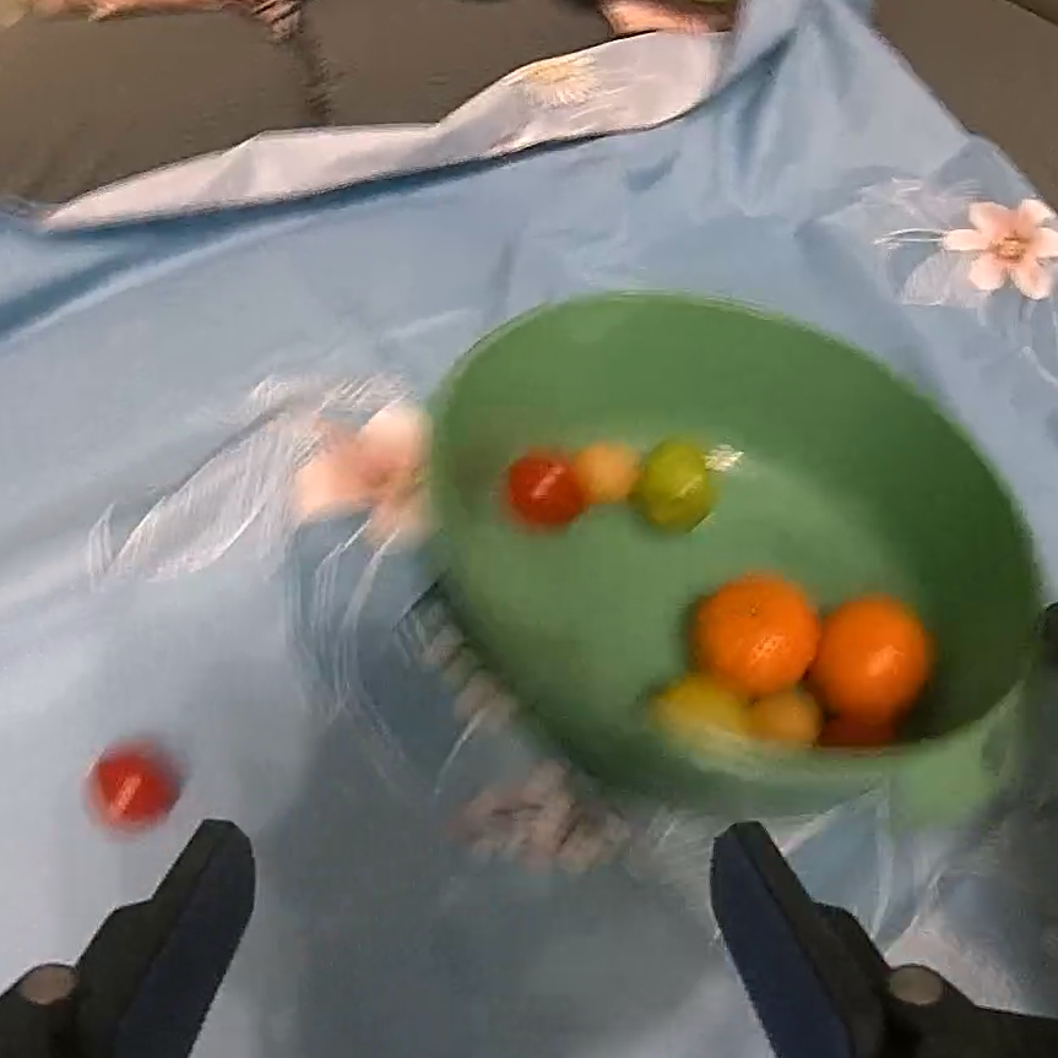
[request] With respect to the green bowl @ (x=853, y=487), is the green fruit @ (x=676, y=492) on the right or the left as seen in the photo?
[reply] left
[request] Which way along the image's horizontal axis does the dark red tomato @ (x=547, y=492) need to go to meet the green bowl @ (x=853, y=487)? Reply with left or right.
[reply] right
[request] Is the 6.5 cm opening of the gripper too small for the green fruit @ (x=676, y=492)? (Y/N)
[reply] N
